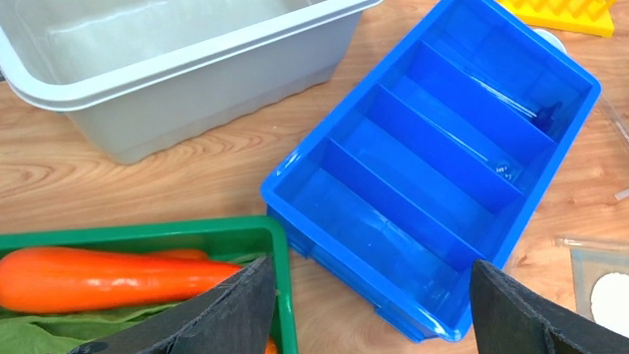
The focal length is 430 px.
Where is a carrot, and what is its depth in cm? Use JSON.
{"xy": [49, 278], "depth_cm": 28.0}
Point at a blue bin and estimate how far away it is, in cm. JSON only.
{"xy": [440, 107], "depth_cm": 50.6}
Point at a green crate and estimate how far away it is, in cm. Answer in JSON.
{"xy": [231, 238], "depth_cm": 35.8}
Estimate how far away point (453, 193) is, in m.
0.470
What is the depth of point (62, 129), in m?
0.394
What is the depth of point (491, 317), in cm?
12.1
